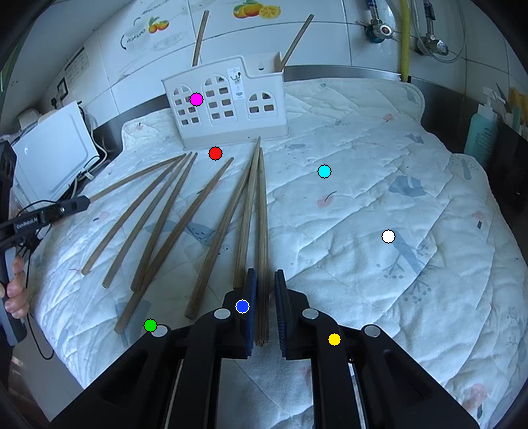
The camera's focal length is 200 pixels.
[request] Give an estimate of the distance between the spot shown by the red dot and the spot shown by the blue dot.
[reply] 26.2 centimetres
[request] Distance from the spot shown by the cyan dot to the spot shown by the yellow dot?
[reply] 18.5 centimetres
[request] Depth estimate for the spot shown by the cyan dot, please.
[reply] 21.1 centimetres
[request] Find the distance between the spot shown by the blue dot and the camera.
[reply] 8.3 centimetres
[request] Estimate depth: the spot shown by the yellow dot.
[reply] 6.1 centimetres
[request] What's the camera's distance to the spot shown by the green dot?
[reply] 11.4 centimetres
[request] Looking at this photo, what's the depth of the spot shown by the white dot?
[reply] 13.5 centimetres
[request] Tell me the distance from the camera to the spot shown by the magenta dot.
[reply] 26.1 centimetres
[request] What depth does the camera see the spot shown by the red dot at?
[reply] 29.3 centimetres
